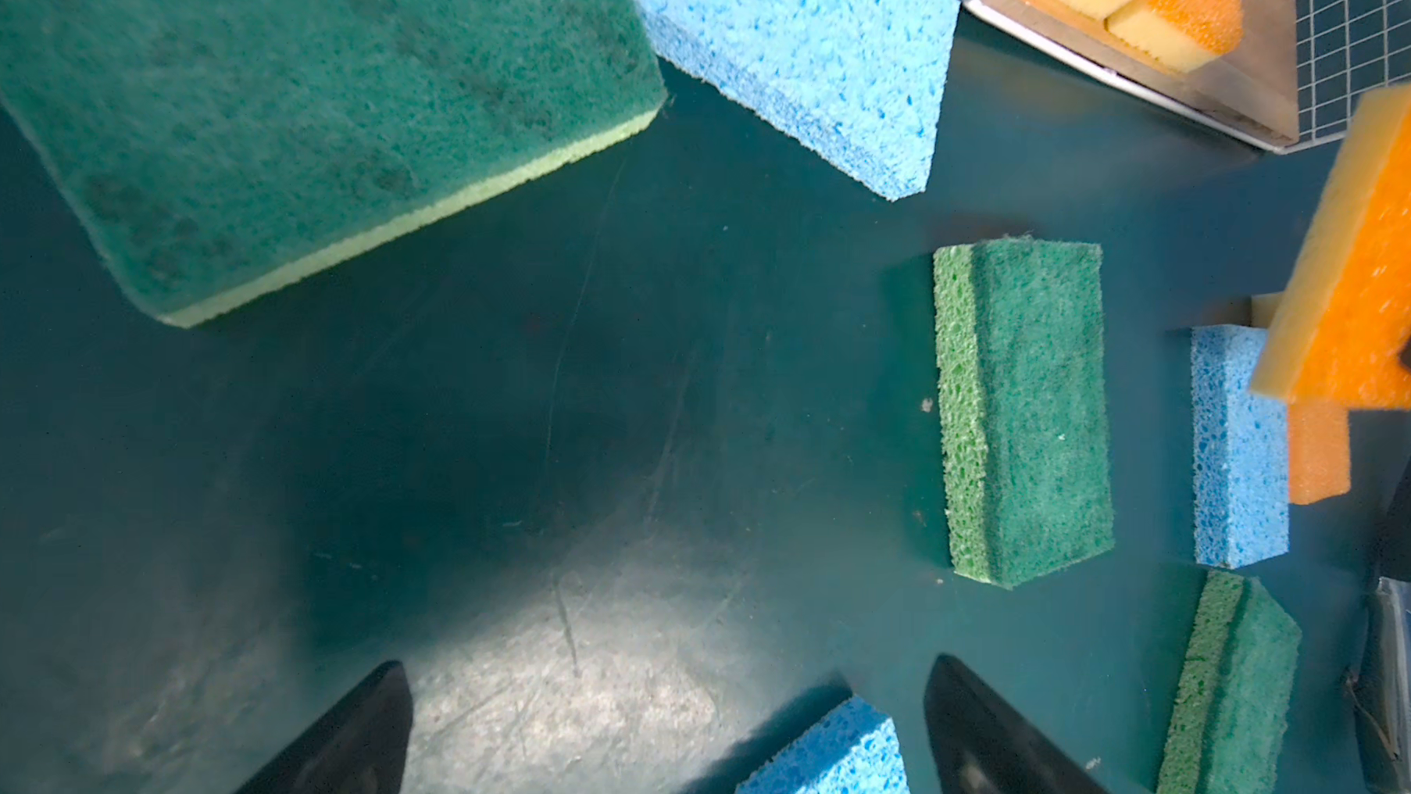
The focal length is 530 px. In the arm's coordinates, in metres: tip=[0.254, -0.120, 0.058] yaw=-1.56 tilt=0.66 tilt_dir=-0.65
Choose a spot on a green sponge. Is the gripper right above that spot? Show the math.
Green sponge: at (289, 55)
Where the gripper would land: (592, 571)
Offset right in the image ≈ -0.063 m
Offset up in the image ≈ 0.102 m
Image right, in the arm's axes = (cos(yaw), sin(yaw)) = (cos(-1.56), sin(-1.56)) = (0.011, -1.000)
Image up, in the arm's axes = (-sin(yaw), cos(yaw)) = (1.000, 0.011)
Move = offset right * image right + offset up * image up = -0.063 * (0.011, -1.000) + 0.102 * (1.000, 0.011) = (0.101, 0.064) m
Goal = tip + move = (0.254, -0.120) + (0.101, 0.064) = (0.355, -0.056) m
Length of the move = sqrt(0.101^2 + 0.064^2) = 0.120 m
Lined up (within 0.02 m)? 0.120 >= 0.02, so no
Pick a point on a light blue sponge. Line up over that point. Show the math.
Light blue sponge: at (841, 763)
Where the gripper would land: (592, 571)
Offset right in the image ≈ 0.071 m
Offset up in the image ≈ -0.058 m
Image right, in the arm's axes = (cos(yaw), sin(yaw)) = (cos(-1.56), sin(-1.56)) = (0.011, -1.000)
Image up, in the arm's axes = (-sin(yaw), cos(yaw)) = (1.000, 0.011)
Move = offset right * image right + offset up * image up = 0.071 * (0.011, -1.000) + (-0.058) * (1.000, 0.011) = (-0.057, -0.072) m
Goal = tip + move = (0.254, -0.120) + (-0.057, -0.072) = (0.197, -0.192) m
Length of the move = sqrt((-0.057)^2 + (-0.072)^2) = 0.092 m
Already lined up (within 0.02 m)? 0.092 >= 0.02, so no
